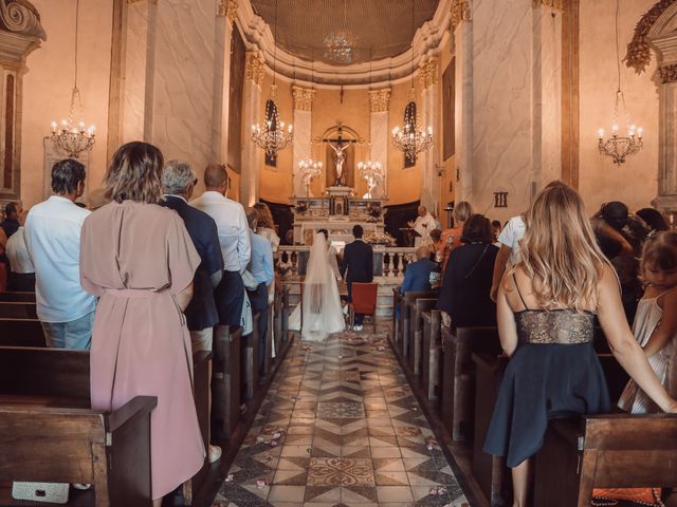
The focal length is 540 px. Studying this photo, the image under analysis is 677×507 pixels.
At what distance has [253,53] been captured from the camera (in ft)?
57.4

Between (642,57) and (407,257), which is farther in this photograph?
(407,257)

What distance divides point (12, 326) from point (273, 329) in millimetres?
3042

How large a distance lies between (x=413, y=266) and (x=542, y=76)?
16.7ft

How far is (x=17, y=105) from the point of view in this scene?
321 inches

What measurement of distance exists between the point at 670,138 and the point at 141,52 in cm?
903

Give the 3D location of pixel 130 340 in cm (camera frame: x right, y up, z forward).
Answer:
(-89, -37, 232)

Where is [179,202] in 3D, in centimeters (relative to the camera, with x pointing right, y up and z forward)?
(-94, 30, 319)

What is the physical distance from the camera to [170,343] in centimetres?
239

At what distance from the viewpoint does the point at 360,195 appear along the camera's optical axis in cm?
2223

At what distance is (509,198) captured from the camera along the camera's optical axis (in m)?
10.7

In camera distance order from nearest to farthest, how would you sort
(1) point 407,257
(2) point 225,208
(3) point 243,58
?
(2) point 225,208 < (1) point 407,257 < (3) point 243,58

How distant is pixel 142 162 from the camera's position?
2.36m

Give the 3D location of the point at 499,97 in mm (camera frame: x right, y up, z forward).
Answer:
(3350, 3240, 11242)

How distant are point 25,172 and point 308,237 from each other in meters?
7.89

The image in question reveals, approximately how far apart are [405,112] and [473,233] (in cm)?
1744

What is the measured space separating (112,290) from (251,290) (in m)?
2.94

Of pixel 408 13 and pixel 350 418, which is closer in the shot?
pixel 350 418

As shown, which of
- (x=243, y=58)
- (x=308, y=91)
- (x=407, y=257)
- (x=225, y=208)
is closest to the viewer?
(x=225, y=208)

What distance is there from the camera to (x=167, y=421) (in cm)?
238

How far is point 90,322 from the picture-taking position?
3291 mm

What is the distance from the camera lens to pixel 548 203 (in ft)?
7.39

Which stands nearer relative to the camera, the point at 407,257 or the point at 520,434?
the point at 520,434
